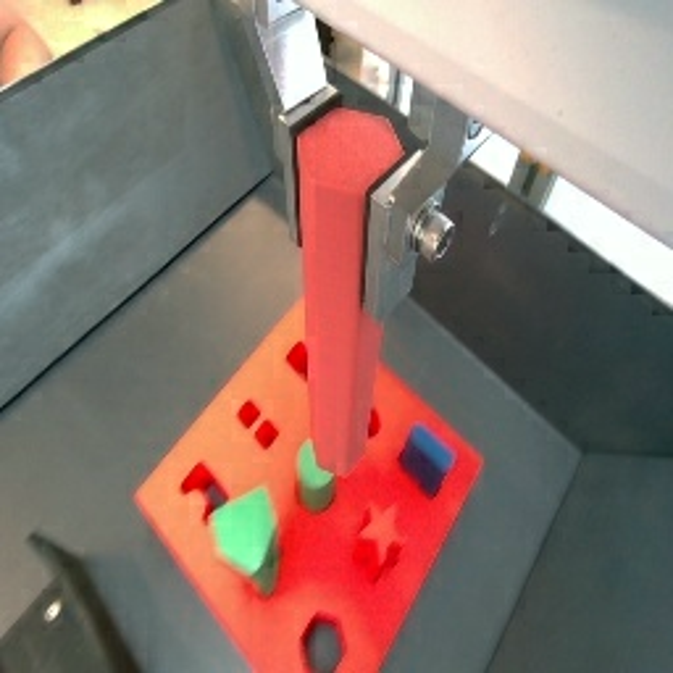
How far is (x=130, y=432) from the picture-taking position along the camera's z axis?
1.459ft

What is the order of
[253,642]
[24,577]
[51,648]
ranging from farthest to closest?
1. [24,577]
2. [51,648]
3. [253,642]

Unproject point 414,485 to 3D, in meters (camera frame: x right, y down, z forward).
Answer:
(0.078, 0.103, 0.376)

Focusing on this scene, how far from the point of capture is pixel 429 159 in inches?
4.17

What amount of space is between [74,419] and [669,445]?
601 millimetres

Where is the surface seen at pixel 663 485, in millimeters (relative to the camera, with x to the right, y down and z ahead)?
(300, 100, 364)

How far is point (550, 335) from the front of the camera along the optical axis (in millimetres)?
417

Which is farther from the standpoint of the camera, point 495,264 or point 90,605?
point 495,264

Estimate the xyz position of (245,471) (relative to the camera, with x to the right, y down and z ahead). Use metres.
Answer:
(-0.077, 0.094, 0.378)

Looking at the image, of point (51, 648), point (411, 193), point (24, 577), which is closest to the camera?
point (411, 193)

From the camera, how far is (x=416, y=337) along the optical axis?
1.641ft

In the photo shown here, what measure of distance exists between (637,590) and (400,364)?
10.26 inches

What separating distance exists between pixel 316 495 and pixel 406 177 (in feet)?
0.86

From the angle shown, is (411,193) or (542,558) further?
(542,558)

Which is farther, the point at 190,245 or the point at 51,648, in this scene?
the point at 190,245

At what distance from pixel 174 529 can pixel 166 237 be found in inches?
11.70

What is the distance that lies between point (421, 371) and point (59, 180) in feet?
1.49

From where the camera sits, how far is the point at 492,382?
1.562 ft

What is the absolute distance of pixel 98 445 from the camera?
0.44 m

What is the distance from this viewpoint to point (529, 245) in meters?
0.40

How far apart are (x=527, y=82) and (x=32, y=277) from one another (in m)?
0.54

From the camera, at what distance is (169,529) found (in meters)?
0.36

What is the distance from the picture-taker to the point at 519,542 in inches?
15.90
